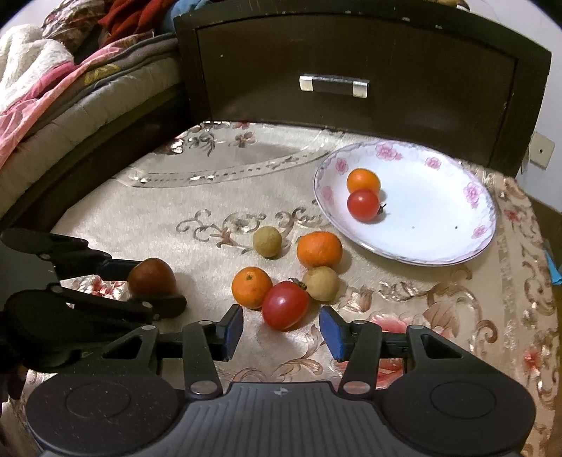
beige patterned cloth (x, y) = 197,196
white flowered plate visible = Yes.
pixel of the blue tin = Blue tin not found.
